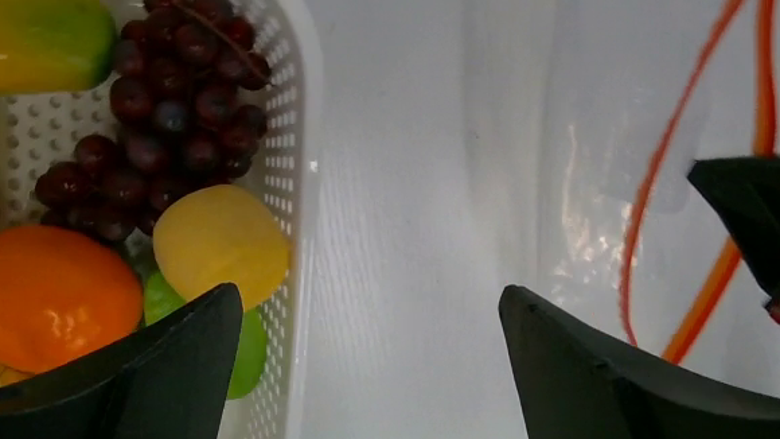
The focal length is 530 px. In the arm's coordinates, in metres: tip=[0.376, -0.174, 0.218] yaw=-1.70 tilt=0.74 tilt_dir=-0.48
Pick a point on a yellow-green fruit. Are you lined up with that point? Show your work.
Yellow-green fruit: at (23, 31)
Going straight down, the gripper lands at: (305, 229)
Error right in the picture ≈ -0.122 m
Error up in the picture ≈ 0.090 m
Picture right, in the arm's axes = (cos(yaw), sin(yaw)) = (cos(-1.70), sin(-1.70)) = (-0.129, -0.992)
Picture up, in the arm's axes = (-sin(yaw), cos(yaw)) = (0.992, -0.129)
Move = error right × picture right + error up × picture up = -0.122 × (-0.129, -0.992) + 0.090 × (0.992, -0.129) = (0.105, 0.109) m
Target = tip + move = (0.376, -0.174) + (0.105, 0.109) = (0.481, -0.065) m
Distance to move = √(0.105² + 0.109²) = 0.151 m
Lined up (within 0.02 m)? 0.151 ≥ 0.02, so no
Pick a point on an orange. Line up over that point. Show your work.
Orange: at (45, 292)
Going straight down, the gripper lands at: (305, 229)
Error right in the picture ≈ -0.122 m
Error up in the picture ≈ -0.029 m
Picture right, in the arm's axes = (cos(yaw), sin(yaw)) = (cos(-1.70), sin(-1.70)) = (-0.129, -0.992)
Picture up, in the arm's axes = (-sin(yaw), cos(yaw)) = (0.992, -0.129)
Move = error right × picture right + error up × picture up = -0.122 × (-0.129, -0.992) + (-0.029) × (0.992, -0.129) = (-0.013, 0.125) m
Target = tip + move = (0.376, -0.174) + (-0.013, 0.125) = (0.363, -0.049) m
Distance to move = √((-0.013)² + 0.125²) = 0.126 m
Lined up before moving (within 0.02 m)? 0.126 ≥ 0.02, so no
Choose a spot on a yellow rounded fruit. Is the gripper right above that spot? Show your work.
Yellow rounded fruit: at (223, 239)
Going straight down, the gripper lands at: (305, 229)
Error right in the picture ≈ -0.039 m
Error up in the picture ≈ -0.002 m
Picture right, in the arm's axes = (cos(yaw), sin(yaw)) = (cos(-1.70), sin(-1.70)) = (-0.129, -0.992)
Picture up, in the arm's axes = (-sin(yaw), cos(yaw)) = (0.992, -0.129)
Move = error right × picture right + error up × picture up = -0.039 × (-0.129, -0.992) + (-0.002) × (0.992, -0.129) = (0.003, 0.039) m
Target = tip + move = (0.376, -0.174) + (0.003, 0.039) = (0.379, -0.135) m
Distance to move = √(0.003² + 0.039²) = 0.039 m
Lined up (within 0.02 m)? 0.039 ≥ 0.02, so no
